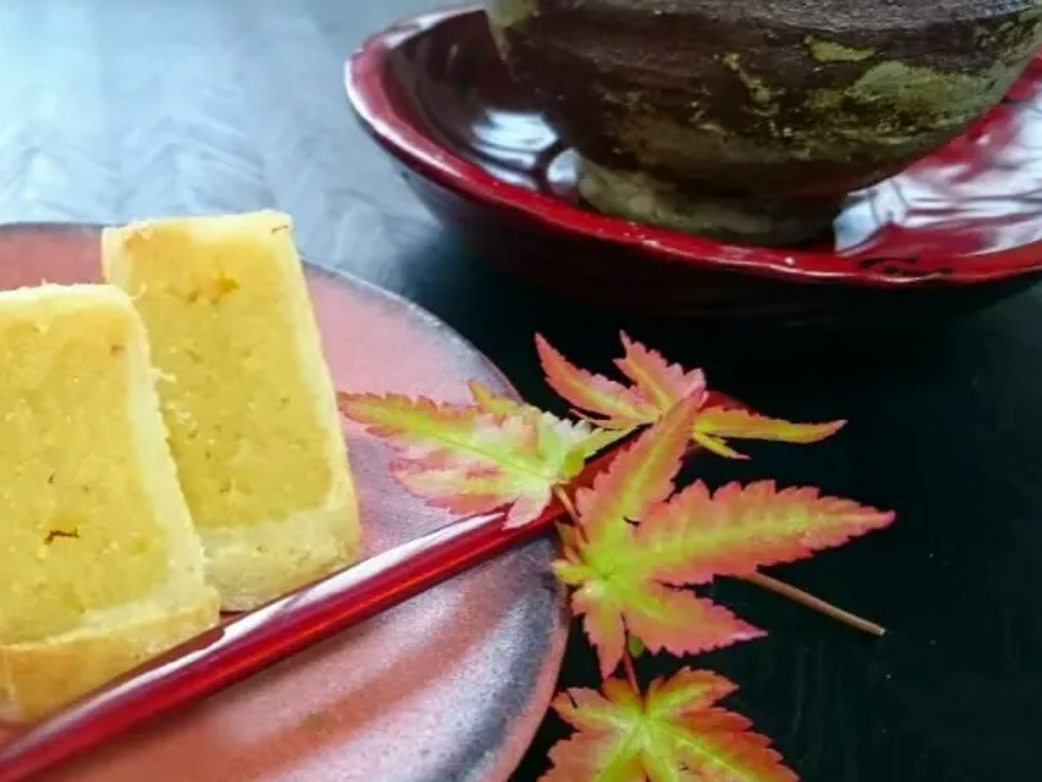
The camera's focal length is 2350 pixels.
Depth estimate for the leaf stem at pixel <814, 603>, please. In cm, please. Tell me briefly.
Roughly 30.1 cm.
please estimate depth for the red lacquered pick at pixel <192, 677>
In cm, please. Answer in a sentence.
The depth is 26.1 cm.
